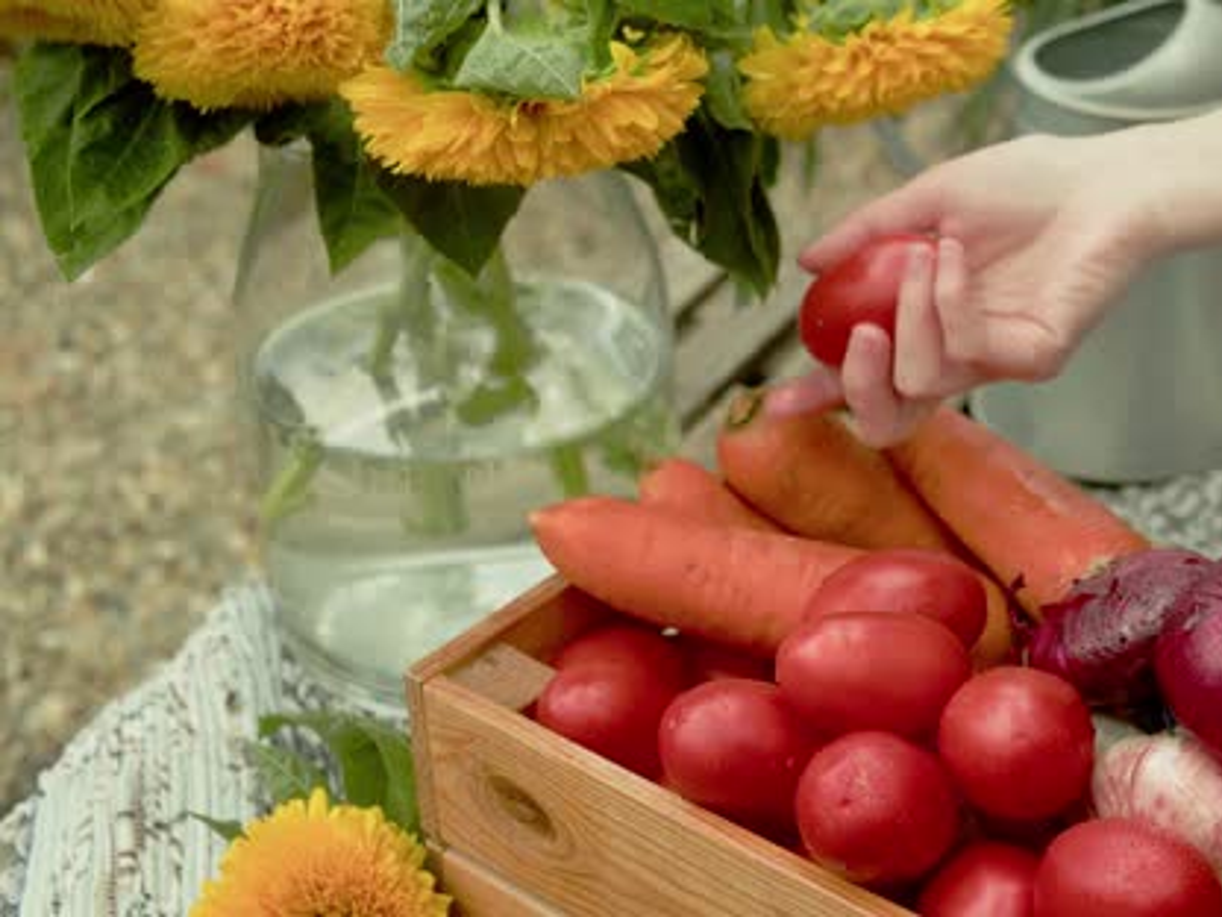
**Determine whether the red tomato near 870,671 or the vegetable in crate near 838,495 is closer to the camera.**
The red tomato.

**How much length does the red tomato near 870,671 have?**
0.07 m.

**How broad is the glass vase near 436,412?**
0.19 m.

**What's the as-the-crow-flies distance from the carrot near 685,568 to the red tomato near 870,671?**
0.14 m.

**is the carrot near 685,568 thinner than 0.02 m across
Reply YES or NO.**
NO.

